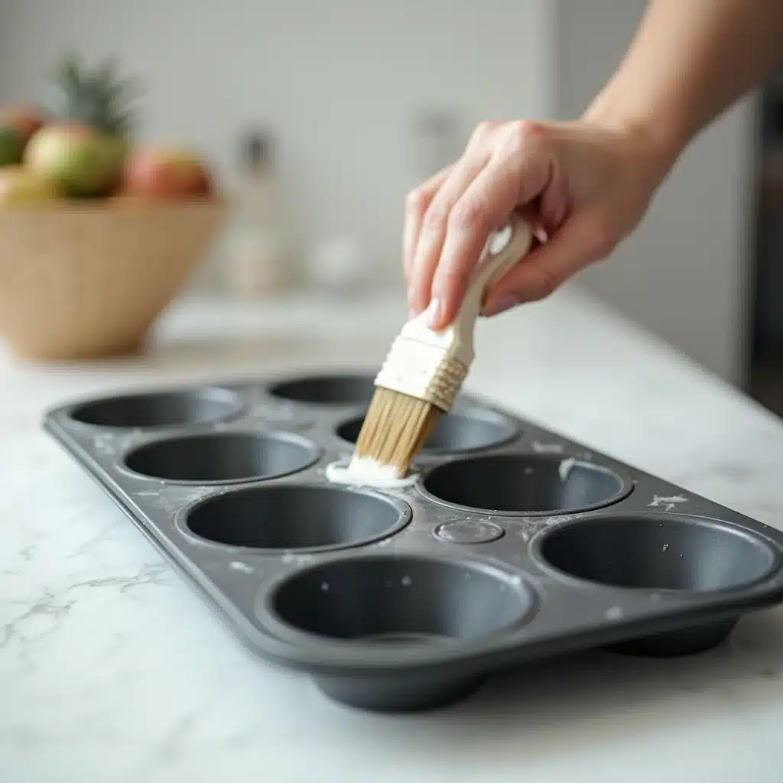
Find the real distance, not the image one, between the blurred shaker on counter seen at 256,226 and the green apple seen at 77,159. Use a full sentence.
The actual distance between the blurred shaker on counter seen at 256,226 and the green apple seen at 77,159 is close to 0.43 meters.
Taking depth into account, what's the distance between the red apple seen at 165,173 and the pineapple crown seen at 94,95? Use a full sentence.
The direct distance between the red apple seen at 165,173 and the pineapple crown seen at 94,95 works out to 0.13 meters.
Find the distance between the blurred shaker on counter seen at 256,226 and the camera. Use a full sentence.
The blurred shaker on counter seen at 256,226 lies at roughly 1.80 meters from the camera.
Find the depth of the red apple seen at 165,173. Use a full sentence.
The camera sees the red apple seen at 165,173 at a depth of 1.43 meters.
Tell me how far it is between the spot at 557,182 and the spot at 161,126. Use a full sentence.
The distance separating the spot at 557,182 and the spot at 161,126 is roughly 0.78 meters.
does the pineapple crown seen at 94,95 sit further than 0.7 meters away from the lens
Yes.
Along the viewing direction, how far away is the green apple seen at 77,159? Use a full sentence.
The green apple seen at 77,159 appears at a camera distance of 1.39 meters.
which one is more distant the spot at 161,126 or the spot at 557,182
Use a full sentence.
Looking at the spot at 161,126 and the spot at 557,182, the one further back is the spot at 161,126.
